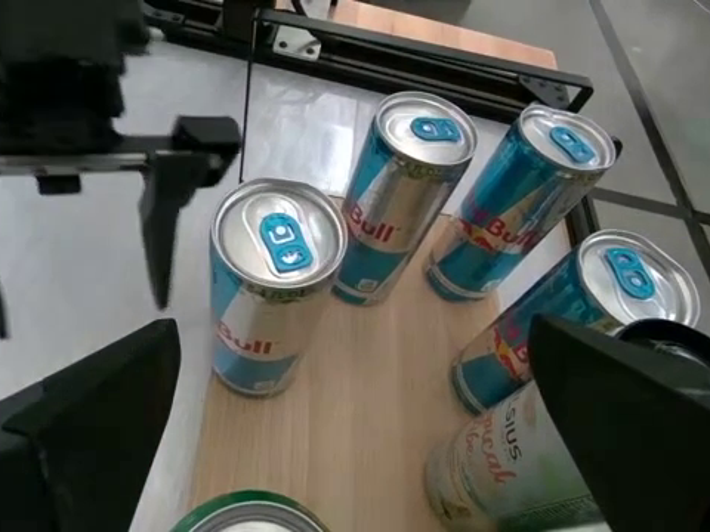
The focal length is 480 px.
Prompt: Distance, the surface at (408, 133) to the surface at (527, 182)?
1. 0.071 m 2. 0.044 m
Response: 1

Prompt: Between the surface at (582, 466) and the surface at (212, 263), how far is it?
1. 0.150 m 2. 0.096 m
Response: 1

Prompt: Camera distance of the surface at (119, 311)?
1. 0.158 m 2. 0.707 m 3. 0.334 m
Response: 3

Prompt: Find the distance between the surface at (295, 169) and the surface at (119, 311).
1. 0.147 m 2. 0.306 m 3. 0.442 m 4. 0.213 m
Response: 4

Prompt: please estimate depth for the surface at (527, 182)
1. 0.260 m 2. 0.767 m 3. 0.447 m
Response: 1

